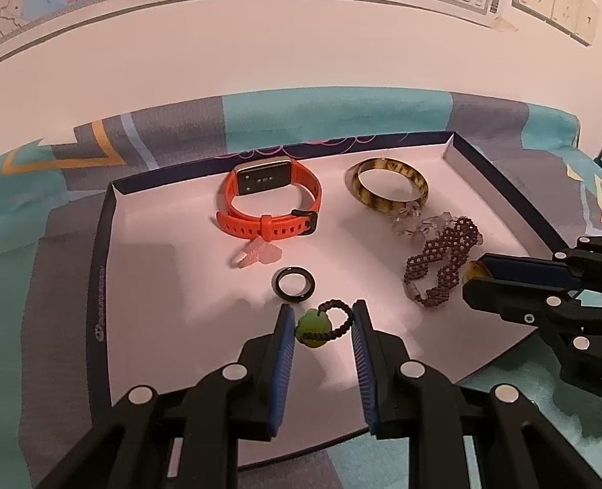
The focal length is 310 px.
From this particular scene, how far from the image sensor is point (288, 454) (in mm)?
96

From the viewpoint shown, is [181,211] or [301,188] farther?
[301,188]

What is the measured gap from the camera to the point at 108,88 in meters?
0.213

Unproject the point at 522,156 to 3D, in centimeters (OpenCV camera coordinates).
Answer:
(26.1, -10.2, 29.4)

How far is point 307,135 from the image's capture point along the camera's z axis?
28.5 cm

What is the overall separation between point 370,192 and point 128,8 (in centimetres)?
24.9

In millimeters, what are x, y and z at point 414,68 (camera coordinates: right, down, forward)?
(120, -190, 283)

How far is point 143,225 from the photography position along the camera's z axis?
200 mm

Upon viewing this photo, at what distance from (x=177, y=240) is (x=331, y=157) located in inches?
5.14

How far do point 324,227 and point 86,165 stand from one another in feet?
0.741

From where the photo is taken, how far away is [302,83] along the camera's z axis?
0.269m

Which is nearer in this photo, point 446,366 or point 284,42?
point 446,366

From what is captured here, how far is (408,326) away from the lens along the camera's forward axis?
16.3cm

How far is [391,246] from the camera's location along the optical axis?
200 millimetres

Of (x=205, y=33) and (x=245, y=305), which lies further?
(x=205, y=33)

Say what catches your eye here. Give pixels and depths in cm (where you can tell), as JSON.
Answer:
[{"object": "beaded bracelet", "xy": [441, 259]}, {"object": "cream wall", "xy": [268, 49], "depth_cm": 23.7}, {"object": "black ring", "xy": [294, 283]}, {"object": "orange watch", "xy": [268, 208]}]

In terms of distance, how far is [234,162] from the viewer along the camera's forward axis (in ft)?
0.703

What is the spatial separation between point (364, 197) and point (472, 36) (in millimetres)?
257
